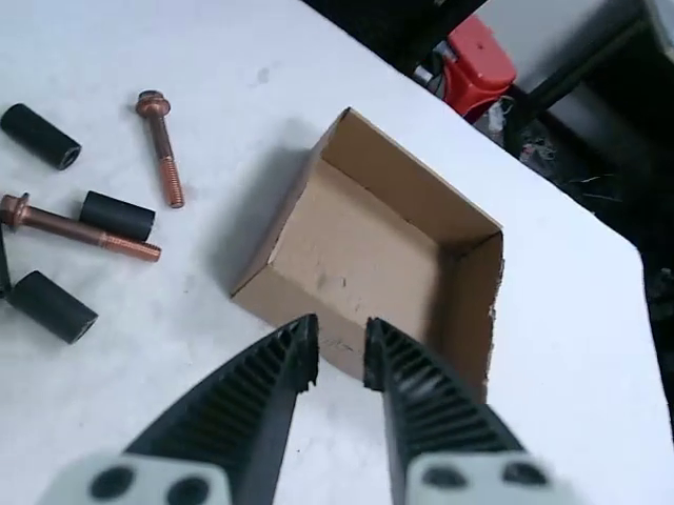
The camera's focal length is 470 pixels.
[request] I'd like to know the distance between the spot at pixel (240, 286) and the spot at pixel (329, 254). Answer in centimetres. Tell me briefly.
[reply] roughly 7.5 centimetres
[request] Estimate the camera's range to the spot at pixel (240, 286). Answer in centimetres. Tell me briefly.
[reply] Somewhere near 25.6 centimetres.
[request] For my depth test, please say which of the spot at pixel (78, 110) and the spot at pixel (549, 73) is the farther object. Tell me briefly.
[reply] The more distant is the spot at pixel (549, 73).
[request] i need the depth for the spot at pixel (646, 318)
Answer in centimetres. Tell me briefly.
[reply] Around 52.2 centimetres.
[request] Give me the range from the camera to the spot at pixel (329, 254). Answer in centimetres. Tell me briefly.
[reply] It's 31.3 centimetres away.
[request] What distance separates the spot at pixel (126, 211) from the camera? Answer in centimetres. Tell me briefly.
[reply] I'd estimate 24.0 centimetres.
